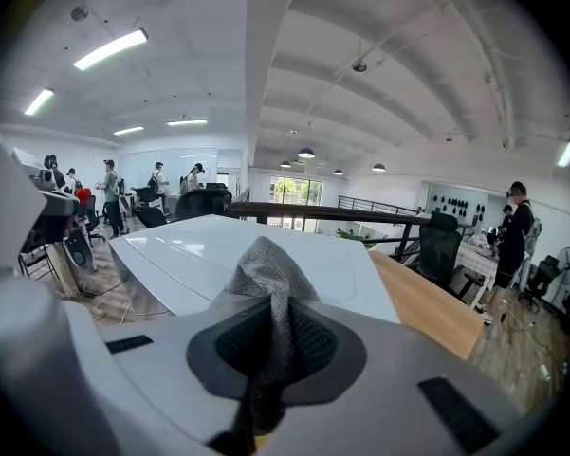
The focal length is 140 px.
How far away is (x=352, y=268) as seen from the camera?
0.661 feet

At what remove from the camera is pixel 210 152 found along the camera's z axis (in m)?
4.218

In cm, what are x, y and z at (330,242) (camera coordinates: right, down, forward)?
(9.8, 3.1, 30.3)

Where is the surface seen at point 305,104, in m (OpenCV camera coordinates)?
(0.574, -3.320, 3.180)

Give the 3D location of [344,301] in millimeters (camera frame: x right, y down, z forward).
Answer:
(61, 76, 133)

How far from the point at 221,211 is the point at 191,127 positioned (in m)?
4.875

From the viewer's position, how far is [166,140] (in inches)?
137.94

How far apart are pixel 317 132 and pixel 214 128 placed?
344.0cm

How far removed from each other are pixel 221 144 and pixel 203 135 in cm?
67.2

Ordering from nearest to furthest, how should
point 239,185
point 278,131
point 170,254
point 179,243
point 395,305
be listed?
point 170,254
point 179,243
point 395,305
point 278,131
point 239,185

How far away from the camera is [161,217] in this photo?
116.0cm

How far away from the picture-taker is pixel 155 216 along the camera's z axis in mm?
1141

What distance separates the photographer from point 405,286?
21.82 inches

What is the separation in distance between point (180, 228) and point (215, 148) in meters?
5.196

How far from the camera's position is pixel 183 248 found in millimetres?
206

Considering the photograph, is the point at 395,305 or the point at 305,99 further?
the point at 305,99

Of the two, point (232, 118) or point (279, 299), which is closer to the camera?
point (279, 299)

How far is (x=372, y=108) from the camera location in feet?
8.941

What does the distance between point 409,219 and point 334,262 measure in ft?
4.701

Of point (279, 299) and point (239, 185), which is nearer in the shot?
point (279, 299)

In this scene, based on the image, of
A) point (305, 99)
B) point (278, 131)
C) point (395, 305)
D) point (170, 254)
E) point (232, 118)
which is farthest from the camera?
point (278, 131)

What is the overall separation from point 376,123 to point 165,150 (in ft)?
22.073

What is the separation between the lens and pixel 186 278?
14.1cm
